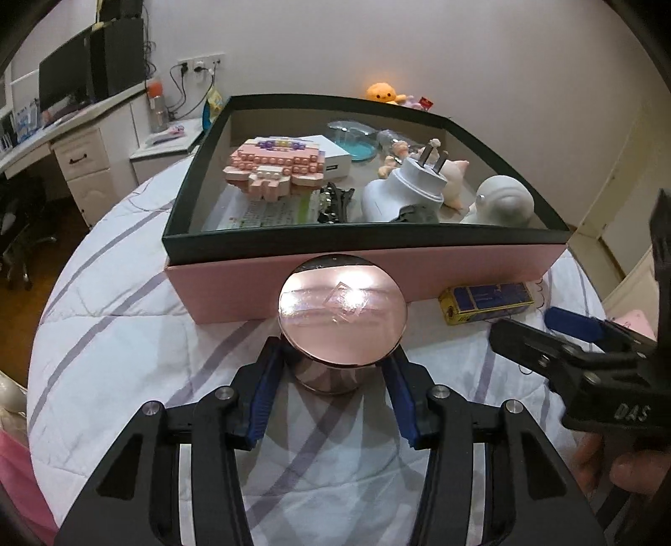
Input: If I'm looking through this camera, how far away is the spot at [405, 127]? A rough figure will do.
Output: Roughly 28 centimeters from the viewpoint.
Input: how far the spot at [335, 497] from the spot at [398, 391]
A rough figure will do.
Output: 6 centimeters or so.
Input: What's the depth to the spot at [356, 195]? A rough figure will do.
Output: It's roughly 21 centimeters from the lens.
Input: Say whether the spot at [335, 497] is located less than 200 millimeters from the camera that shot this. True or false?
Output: True
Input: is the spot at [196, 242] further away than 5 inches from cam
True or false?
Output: False
